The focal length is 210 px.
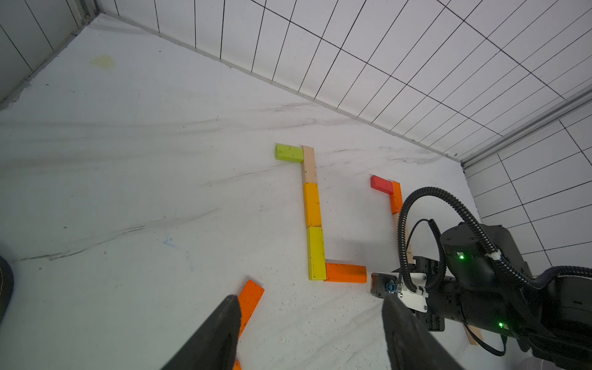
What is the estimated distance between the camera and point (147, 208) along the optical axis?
311 millimetres

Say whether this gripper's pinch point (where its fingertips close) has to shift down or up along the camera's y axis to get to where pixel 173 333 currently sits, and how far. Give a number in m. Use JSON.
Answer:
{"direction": "down", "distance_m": 0.127}

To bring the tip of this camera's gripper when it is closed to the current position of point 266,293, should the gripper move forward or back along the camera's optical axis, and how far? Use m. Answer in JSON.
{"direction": "forward", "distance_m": 0.235}

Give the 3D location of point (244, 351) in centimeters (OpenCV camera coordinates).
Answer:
(-8.6, 21.4, 28.8)

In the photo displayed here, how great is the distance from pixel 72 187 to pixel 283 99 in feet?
1.358

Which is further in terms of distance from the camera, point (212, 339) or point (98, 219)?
point (98, 219)

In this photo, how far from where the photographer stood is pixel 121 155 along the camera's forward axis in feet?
1.065

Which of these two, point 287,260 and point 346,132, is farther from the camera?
point 346,132

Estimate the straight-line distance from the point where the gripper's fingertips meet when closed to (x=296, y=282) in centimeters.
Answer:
28.2

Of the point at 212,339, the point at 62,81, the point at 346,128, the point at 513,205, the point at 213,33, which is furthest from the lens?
the point at 513,205

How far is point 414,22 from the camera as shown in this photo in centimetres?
45.0

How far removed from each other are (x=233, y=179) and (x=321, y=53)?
14.11 inches

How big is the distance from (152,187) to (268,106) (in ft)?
0.955

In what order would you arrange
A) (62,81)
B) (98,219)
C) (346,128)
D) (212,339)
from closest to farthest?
(212,339) < (98,219) < (62,81) < (346,128)

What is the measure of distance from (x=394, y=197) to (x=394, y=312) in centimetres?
49.1

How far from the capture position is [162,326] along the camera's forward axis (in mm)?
264

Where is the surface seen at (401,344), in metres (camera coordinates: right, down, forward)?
(0.034, 0.053, 0.074)

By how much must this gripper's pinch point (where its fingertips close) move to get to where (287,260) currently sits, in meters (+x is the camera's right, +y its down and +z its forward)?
(-0.032, 0.073, 0.270)

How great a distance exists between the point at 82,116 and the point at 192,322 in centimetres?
34.0

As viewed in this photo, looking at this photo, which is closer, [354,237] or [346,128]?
[354,237]

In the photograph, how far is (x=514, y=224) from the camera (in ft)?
2.176

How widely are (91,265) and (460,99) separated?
852 millimetres

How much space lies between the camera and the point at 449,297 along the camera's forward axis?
11.67 inches

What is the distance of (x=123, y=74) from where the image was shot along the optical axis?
1.249 ft

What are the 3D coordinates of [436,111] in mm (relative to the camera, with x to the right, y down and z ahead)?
(394, -211, 634)

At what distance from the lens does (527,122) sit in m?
0.658

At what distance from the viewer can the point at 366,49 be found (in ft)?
1.623
